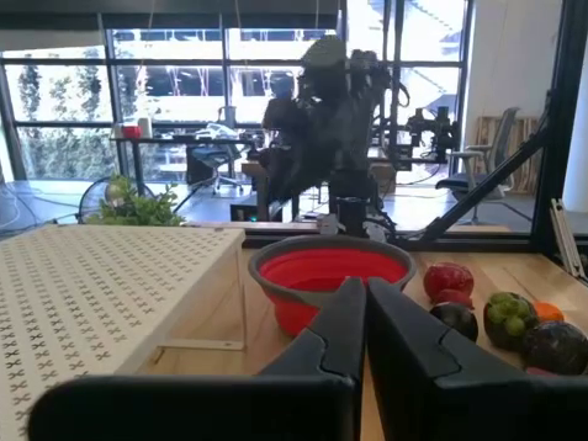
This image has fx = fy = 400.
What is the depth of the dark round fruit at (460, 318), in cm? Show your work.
Actual size ~ 4.9 cm
Edge pixels: (437, 304), (477, 328)
Size in the image = sqrt((477 - 437)**2 + (328 - 304)**2) = 47 px
Distance from the camera = focal length * actual size / size in the image = 400 * 4.9 / 47 = 41.7 cm
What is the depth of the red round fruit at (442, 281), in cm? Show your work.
Actual size ~ 6.4 cm
Edge pixels: (424, 284), (472, 277)
Size in the image = sqrt((472 - 424)**2 + (284 - 277)**2) = 49 px
Distance from the camera = focal length * actual size / size in the image = 400 * 6.4 / 49 = 52.2 cm
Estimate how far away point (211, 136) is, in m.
4.279
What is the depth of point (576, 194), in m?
4.085
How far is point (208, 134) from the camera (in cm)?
429.5
